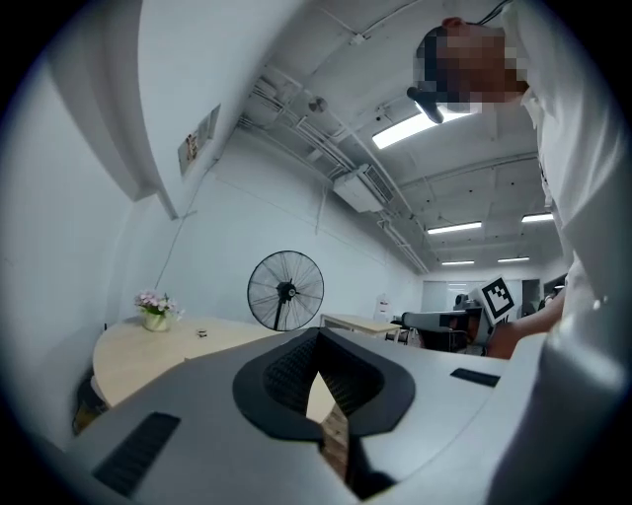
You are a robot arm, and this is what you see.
Seen from the camera, the point at (319, 261) lies at a depth of 251 centimeters.
The distance from the camera to the point at (342, 245) is 290 centimeters.
Looking at the point at (384, 238) and the point at (388, 136), the camera sits closer to the point at (388, 136).
From the lens, the point at (243, 165) is about 176 centimeters away.
In this image, the depth of the point at (387, 326) is roughly 204 centimeters.
The distance from the point at (384, 238) to the point at (243, 165) is 388 centimeters.
The camera is separated from the point at (283, 210) by 214 centimeters.
